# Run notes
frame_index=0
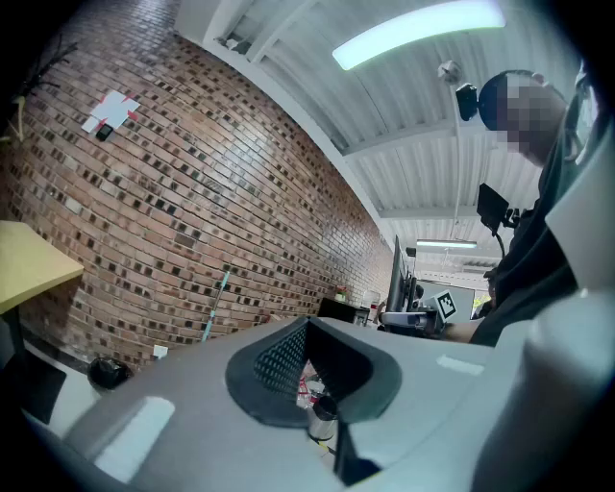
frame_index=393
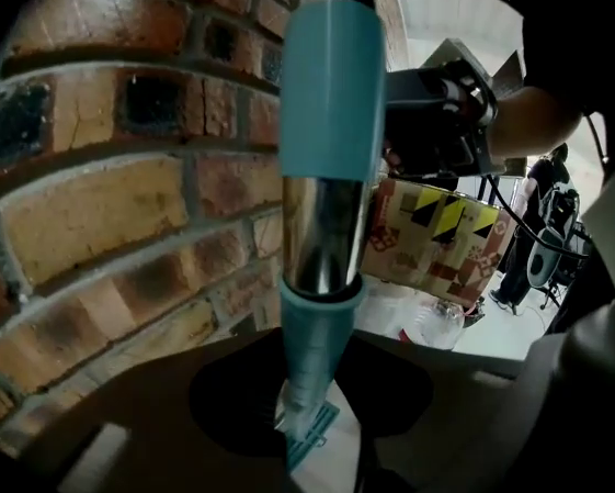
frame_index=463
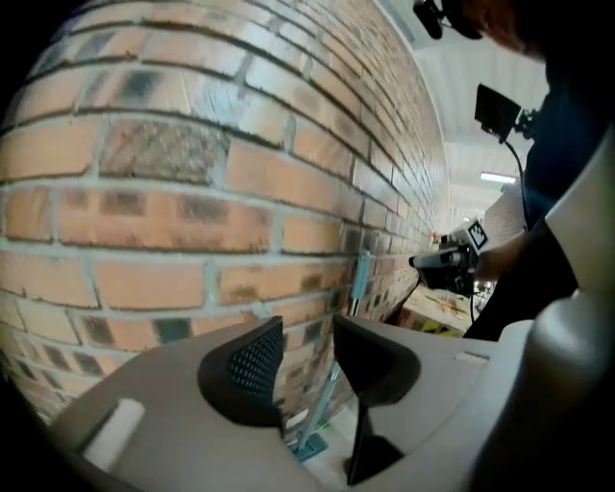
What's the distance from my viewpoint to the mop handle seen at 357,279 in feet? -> 0.9 ft
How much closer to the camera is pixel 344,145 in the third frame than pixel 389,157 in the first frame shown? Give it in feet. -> 4.6 ft
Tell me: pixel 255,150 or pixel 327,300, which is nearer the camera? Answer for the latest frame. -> pixel 255,150
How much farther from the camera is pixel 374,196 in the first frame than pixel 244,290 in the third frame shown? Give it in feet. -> 7.6 ft
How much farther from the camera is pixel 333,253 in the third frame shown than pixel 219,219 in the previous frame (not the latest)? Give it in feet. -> 0.4 ft
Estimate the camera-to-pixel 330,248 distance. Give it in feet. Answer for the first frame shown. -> 5.2 ft
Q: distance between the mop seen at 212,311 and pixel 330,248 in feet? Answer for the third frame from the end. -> 4.1 ft
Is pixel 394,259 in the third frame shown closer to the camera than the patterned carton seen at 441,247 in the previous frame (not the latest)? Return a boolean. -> false
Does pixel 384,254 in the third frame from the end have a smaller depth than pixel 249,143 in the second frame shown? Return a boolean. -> false
